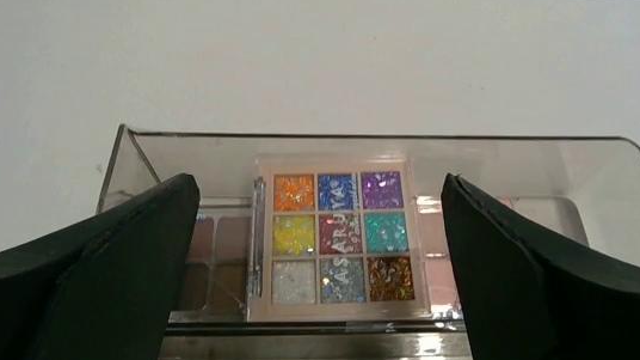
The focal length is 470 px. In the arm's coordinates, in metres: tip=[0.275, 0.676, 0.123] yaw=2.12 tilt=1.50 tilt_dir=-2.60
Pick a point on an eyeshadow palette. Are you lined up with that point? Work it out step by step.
Eyeshadow palette: at (339, 246)
Where the gripper would land if it went straight down: (314, 247)
Gap right in the picture ≈ 0.010 m
Gap up in the picture ≈ 0.001 m
Picture right, in the arm's axes = (cos(yaw), sin(yaw)) = (cos(2.12), sin(2.12)) = (-0.522, 0.853)
Picture up, in the arm's axes = (-sin(yaw), cos(yaw)) = (-0.853, -0.522)
Move = gap right · picture right + gap up · picture up = 0.010 · (-0.522, 0.853) + 0.001 · (-0.853, -0.522) = (-0.006, 0.008) m
Target = tip + move = (0.275, 0.676) + (-0.006, 0.008) = (0.269, 0.684) m
Length of the move = √((-0.006)² + 0.008²) = 0.010 m
Lined up (within 0.02 m)? 0.010 < 0.02, so yes
